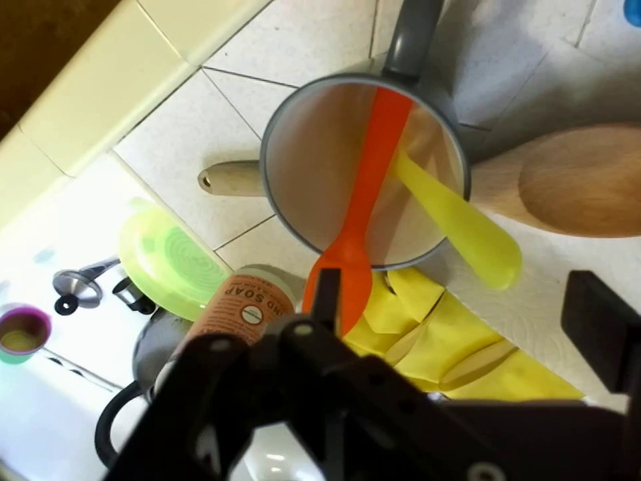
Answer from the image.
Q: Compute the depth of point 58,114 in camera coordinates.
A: around 37.2 cm
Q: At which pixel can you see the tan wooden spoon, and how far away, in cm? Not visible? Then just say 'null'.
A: 605,181, 25.7 cm
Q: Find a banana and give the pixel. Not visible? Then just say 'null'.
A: null
